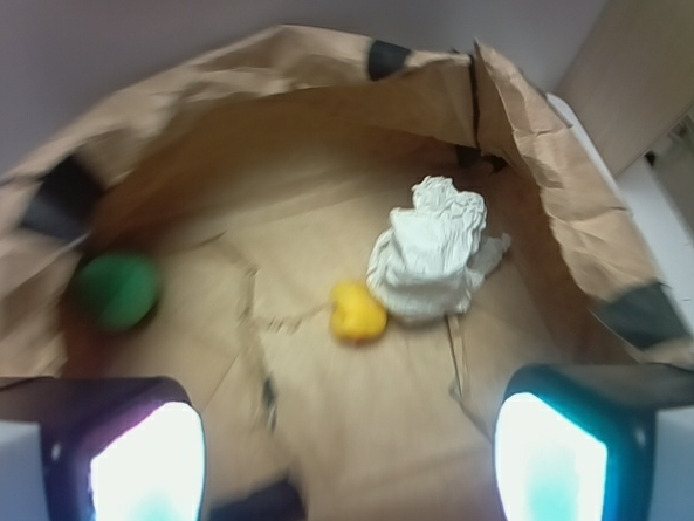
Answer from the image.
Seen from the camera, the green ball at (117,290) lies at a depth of 17.5 centimetres.
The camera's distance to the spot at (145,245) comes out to 20.2 centimetres.
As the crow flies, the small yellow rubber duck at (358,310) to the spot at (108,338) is 12.7 centimetres.
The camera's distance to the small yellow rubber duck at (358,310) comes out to 18.7 centimetres.
